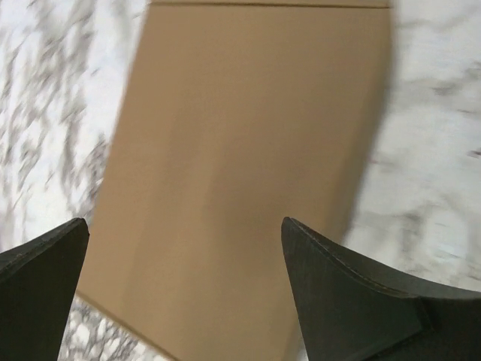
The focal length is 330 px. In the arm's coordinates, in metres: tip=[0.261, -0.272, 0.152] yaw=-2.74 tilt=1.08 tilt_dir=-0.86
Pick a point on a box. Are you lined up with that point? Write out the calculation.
Box: pixel (255, 99)
Spot straight below the gripper: (243, 225)
Error right in the picture: about 0.011 m
Error up in the picture: about 0.082 m
Picture right, in the arm's axes = (cos(yaw), sin(yaw)) = (cos(-2.74), sin(-2.74)) = (-0.920, -0.391)
Picture up, in the arm's axes = (-sin(yaw), cos(yaw)) = (0.391, -0.920)
Move = error right * picture right + error up * picture up = 0.011 * (-0.920, -0.391) + 0.082 * (0.391, -0.920) = (0.022, -0.080) m
Target = tip + move = (0.261, -0.272) + (0.022, -0.080) = (0.283, -0.352) m
Length of the move = sqrt(0.022^2 + (-0.080)^2) = 0.083 m
Lined up (within 0.02 m)? 0.083 >= 0.02, so no
